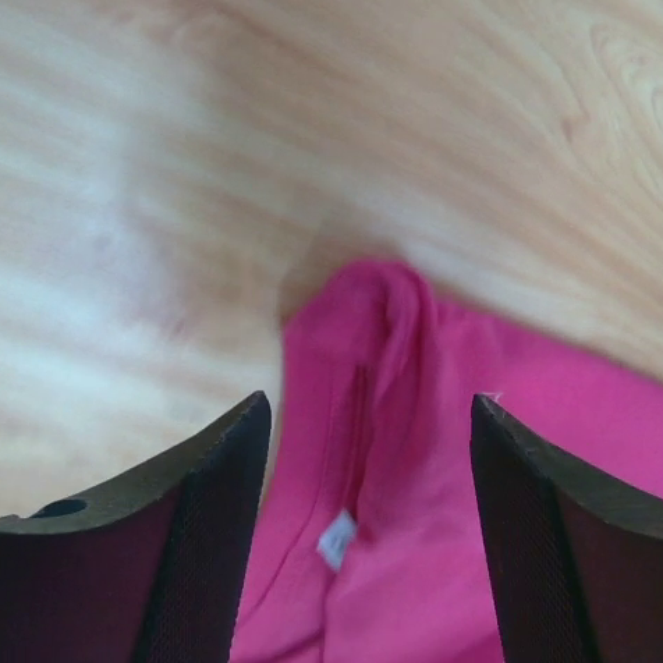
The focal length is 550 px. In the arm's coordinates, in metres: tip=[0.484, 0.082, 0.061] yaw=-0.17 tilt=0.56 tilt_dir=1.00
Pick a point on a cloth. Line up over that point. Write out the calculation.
Cloth: at (389, 361)
Where the gripper would land: (340, 357)
Gap right in the picture ≈ 0.016 m
Gap up in the picture ≈ -0.001 m
Picture right, in the arm's axes = (cos(yaw), sin(yaw)) = (cos(-0.17), sin(-0.17)) = (0.986, -0.169)
Picture up, in the arm's axes = (-sin(yaw), cos(yaw)) = (0.169, 0.986)
Move = gap right * picture right + gap up * picture up = 0.016 * (0.986, -0.169) + (-0.001) * (0.169, 0.986) = (0.016, -0.004) m
Goal = tip + move = (0.484, 0.082) + (0.016, -0.004) = (0.500, 0.078) m
Length of the move = sqrt(0.016^2 + (-0.004)^2) = 0.016 m
Lined up before the move (within 0.02 m)? 0.016 < 0.02, so yes
